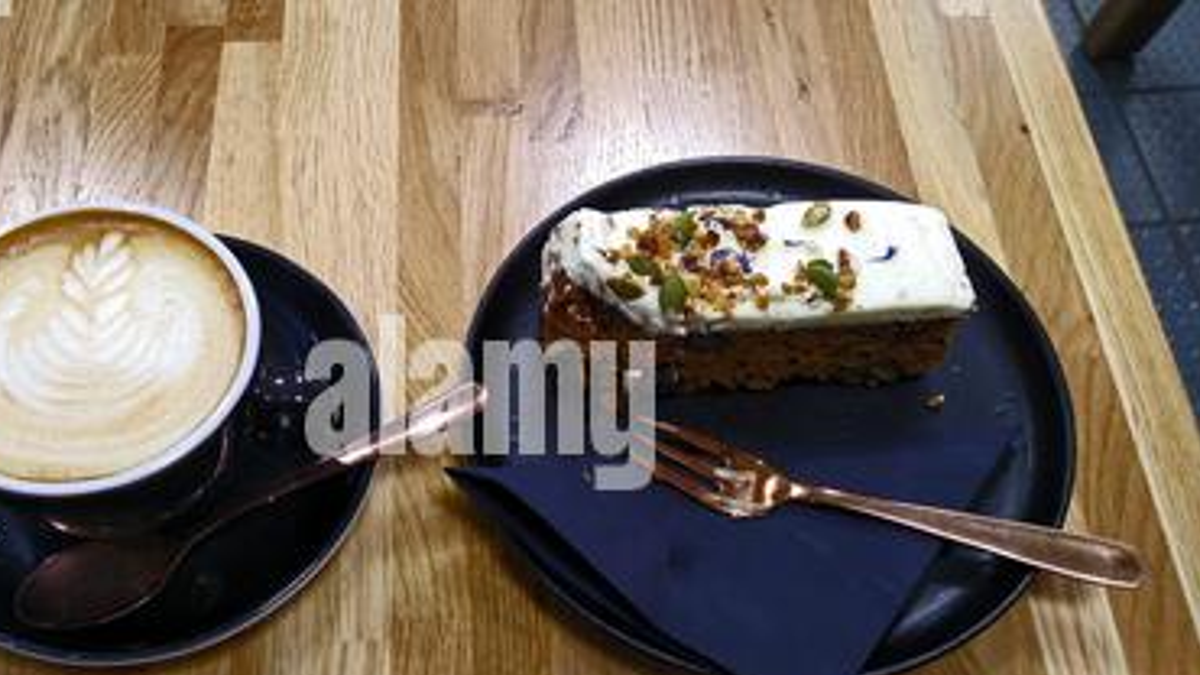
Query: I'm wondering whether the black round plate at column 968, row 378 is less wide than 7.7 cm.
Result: No.
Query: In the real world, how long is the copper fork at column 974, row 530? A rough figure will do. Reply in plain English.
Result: Based on the photo, the length of the copper fork at column 974, row 530 is estimated at 15 cm.
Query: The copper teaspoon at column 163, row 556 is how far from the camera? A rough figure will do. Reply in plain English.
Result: The picture puts the copper teaspoon at column 163, row 556 at a depth of 41 cm.
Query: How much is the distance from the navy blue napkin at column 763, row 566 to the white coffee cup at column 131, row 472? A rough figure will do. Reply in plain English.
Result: The navy blue napkin at column 763, row 566 and the white coffee cup at column 131, row 472 sit about 18 cm from each other.
